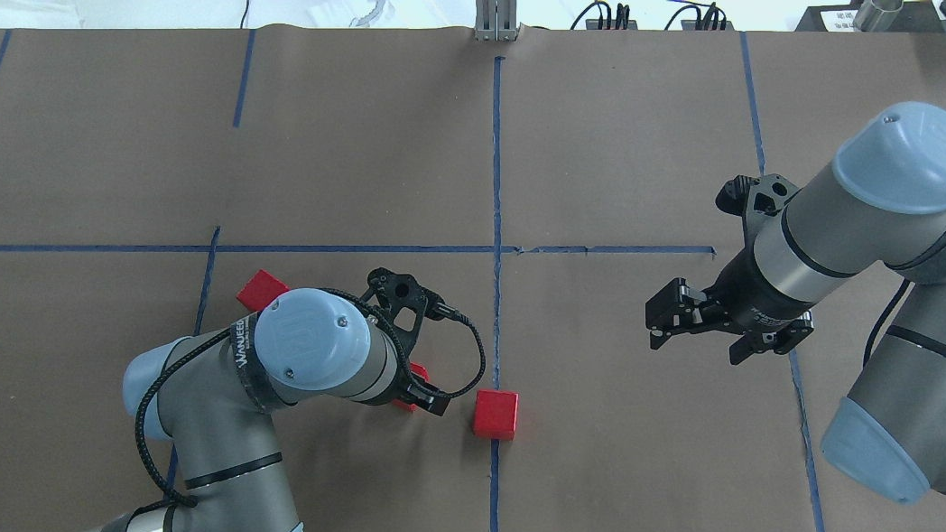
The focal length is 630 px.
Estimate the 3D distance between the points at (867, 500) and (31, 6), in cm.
161.0
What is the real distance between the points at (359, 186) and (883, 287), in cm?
76.1
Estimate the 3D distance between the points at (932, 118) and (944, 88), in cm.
76.8
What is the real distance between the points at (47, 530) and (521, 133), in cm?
81.6
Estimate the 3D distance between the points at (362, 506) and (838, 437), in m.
0.540
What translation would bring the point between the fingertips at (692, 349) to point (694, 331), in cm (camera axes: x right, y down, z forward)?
-1.8, -2.0, -6.9
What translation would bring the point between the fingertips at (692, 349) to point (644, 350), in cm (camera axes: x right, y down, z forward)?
-1.4, 0.9, 17.4
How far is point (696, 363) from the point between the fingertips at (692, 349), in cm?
17.6
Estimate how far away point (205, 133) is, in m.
0.966
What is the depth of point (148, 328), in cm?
85.3
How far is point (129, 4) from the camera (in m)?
1.199
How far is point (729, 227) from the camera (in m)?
0.915
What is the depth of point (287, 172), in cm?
93.7
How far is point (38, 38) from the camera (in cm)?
102.5
